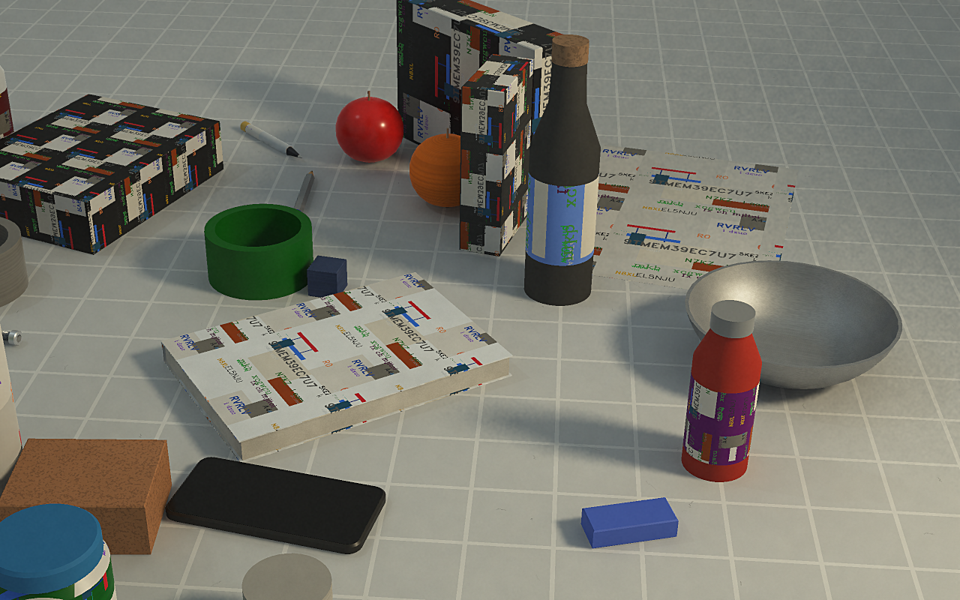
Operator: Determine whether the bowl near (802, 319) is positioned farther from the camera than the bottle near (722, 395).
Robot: Yes
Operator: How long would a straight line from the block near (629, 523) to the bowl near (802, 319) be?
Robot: 13.0 in
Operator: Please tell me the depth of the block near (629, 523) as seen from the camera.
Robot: 36.1 in
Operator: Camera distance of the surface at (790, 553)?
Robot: 36.0 in
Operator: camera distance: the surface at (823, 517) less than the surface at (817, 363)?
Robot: Yes
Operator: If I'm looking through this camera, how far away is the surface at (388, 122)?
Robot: 55.8 in
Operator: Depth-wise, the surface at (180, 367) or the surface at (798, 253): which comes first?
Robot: The surface at (180, 367)
